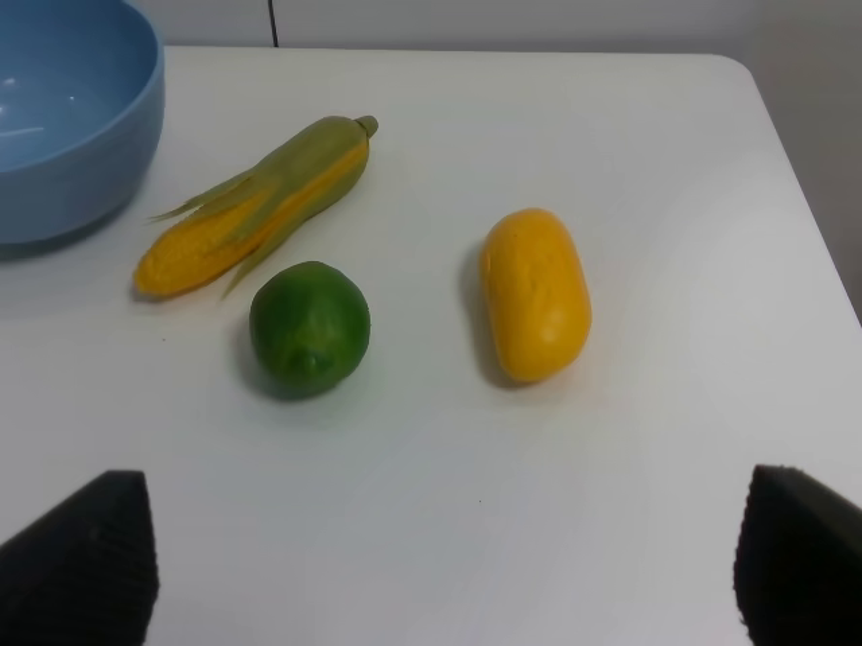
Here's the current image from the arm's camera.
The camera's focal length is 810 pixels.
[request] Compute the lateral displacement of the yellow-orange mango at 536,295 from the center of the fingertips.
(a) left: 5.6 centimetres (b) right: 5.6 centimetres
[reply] (b) right: 5.6 centimetres
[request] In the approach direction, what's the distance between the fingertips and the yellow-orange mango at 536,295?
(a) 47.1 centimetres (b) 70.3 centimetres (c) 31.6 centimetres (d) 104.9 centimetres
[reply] (c) 31.6 centimetres
